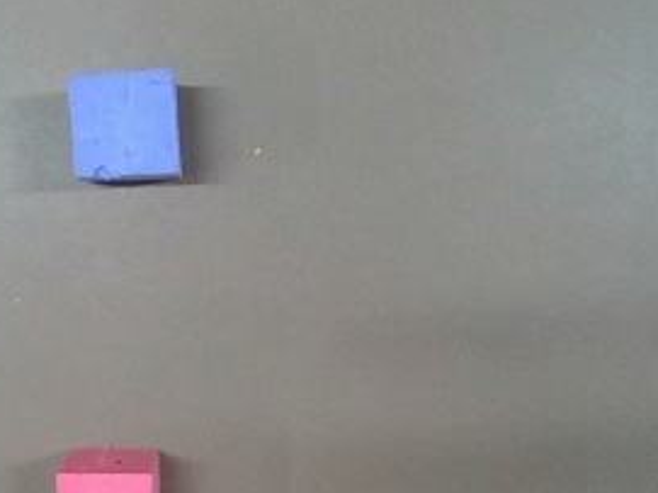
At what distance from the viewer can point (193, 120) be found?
0.61m

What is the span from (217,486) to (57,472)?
118 mm

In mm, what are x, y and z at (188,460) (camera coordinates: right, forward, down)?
(-95, 619, 144)

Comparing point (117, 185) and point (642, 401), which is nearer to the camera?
point (117, 185)

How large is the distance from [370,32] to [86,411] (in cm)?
30.5

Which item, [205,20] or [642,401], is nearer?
[205,20]

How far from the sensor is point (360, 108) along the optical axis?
62.5cm

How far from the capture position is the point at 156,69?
60.9 cm

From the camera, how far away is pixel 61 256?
0.60m

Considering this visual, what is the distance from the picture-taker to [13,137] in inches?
23.60

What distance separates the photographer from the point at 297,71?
2.032 ft

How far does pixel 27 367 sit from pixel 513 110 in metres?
0.36

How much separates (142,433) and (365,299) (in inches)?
6.82

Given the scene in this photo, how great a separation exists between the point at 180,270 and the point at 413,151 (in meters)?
0.17

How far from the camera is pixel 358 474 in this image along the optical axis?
632 millimetres

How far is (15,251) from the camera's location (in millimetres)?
602

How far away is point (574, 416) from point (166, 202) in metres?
0.31

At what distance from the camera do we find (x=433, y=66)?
62.9cm

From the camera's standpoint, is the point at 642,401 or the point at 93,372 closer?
the point at 93,372

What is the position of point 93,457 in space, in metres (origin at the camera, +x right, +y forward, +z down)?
(-0.153, 0.590, 0.136)

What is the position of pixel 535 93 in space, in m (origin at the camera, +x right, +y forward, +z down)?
(0.128, 0.637, -0.094)
